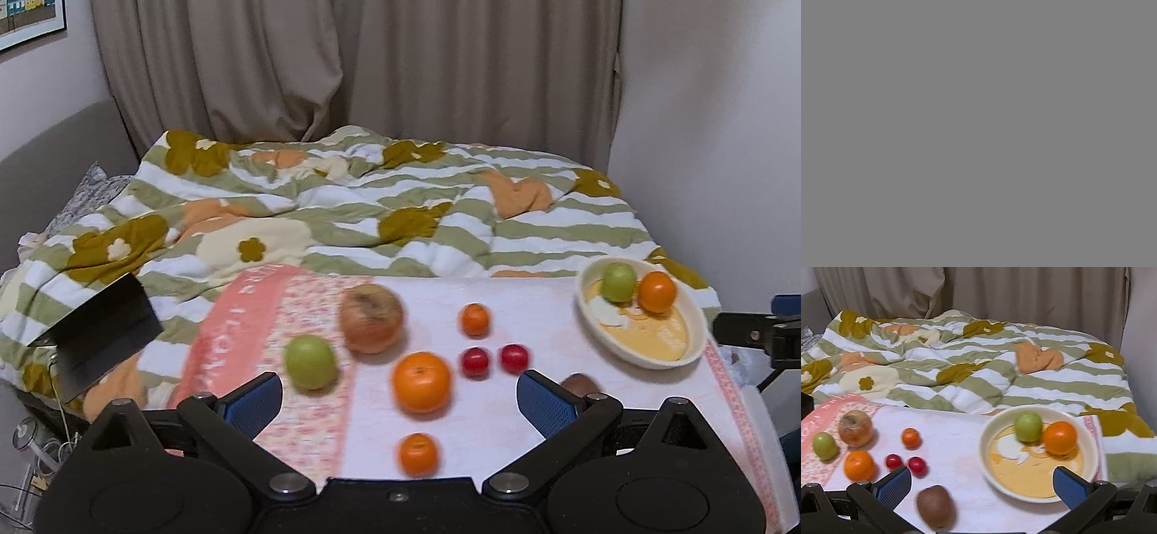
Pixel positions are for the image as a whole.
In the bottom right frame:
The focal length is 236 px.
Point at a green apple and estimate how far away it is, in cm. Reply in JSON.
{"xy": [1028, 426], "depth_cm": 38.7}
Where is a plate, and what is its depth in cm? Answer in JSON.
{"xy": [1089, 451], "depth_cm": 36.2}
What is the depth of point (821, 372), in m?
0.977
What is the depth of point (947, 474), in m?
0.373
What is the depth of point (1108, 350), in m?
1.033
